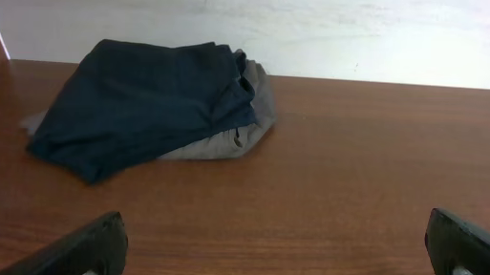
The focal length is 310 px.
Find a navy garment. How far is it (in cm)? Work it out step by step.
Pixel: (151, 97)
Endpoints: (34, 135), (244, 57)
Span in pixels = sqrt((244 - 34)^2 + (135 - 57)^2) = 224 px
Real span: about 30.5 cm
Depth = focal length * real span / span in pixels = 310 * 30.5 / 224 = 42.2 cm
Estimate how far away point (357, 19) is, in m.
0.563
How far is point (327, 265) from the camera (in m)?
0.273
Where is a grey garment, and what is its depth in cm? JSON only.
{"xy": [232, 143], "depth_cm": 36.9}
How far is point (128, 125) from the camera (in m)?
0.360
